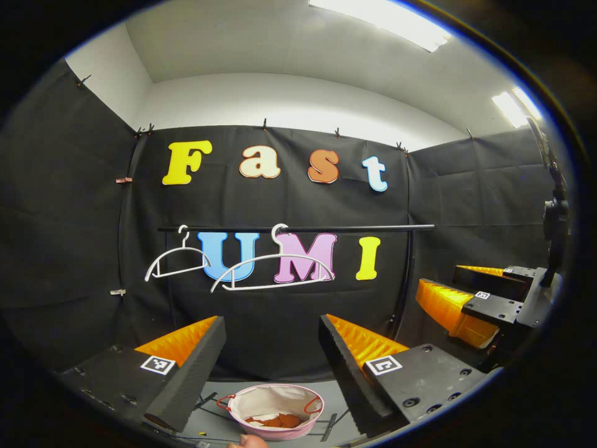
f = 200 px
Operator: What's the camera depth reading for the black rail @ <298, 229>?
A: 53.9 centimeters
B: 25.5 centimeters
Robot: A
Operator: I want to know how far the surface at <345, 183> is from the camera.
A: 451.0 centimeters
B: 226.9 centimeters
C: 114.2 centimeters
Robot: C
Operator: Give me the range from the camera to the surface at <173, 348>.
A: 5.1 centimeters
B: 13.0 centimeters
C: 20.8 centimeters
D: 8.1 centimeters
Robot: D
